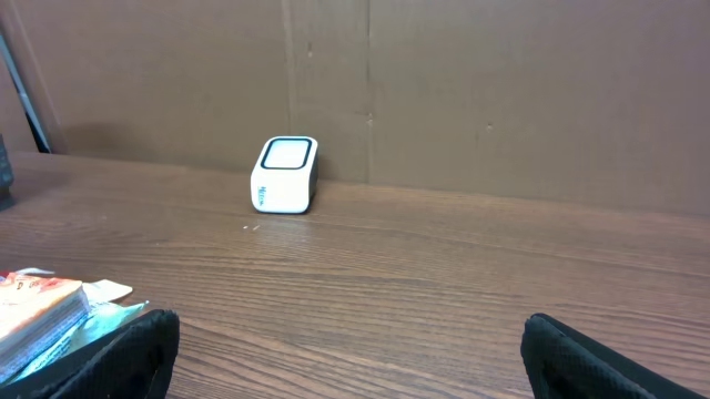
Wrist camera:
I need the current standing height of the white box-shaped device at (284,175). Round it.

0.09 m

